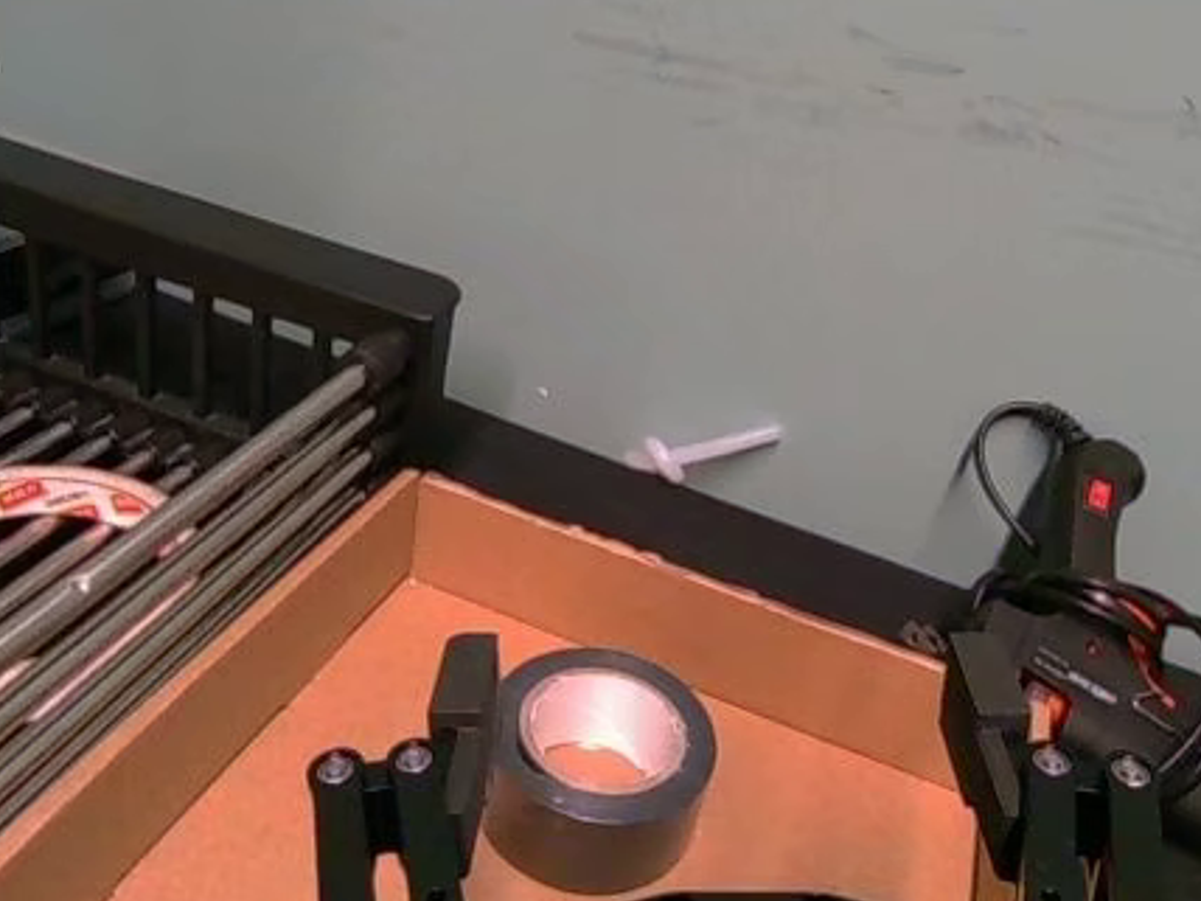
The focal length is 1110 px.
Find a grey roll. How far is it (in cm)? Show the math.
Pixel: (587, 840)
Edges: (589, 890), (615, 653)
Size in pixels = √((615 - 589)² + (890 - 653)²) = 238 px
Real size ≈ 6.1 cm
Distance from the camera = focal length × real size / size in pixels = 1110 × 6.1 / 238 = 28.4 cm
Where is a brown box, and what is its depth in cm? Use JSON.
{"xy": [158, 868], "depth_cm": 25.2}
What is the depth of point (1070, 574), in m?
0.33
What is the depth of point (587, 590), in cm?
34.0
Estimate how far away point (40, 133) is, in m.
0.51
